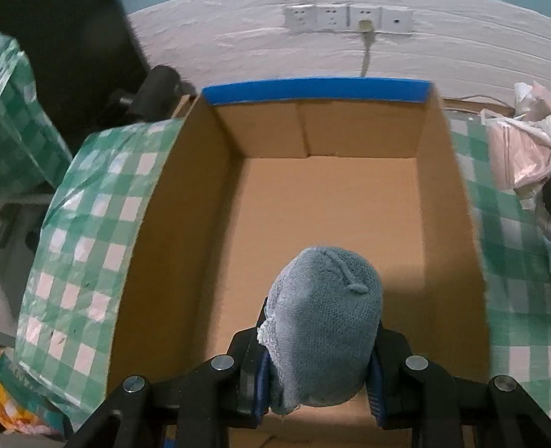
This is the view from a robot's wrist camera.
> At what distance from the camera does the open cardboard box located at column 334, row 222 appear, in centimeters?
30.2 centimeters
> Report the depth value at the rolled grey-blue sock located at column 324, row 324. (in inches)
3.2 inches
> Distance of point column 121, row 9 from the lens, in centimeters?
66.5 centimeters
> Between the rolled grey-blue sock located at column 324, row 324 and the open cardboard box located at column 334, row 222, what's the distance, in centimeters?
22.8 centimeters
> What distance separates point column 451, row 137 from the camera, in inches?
7.3 inches
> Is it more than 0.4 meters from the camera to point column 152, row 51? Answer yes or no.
yes
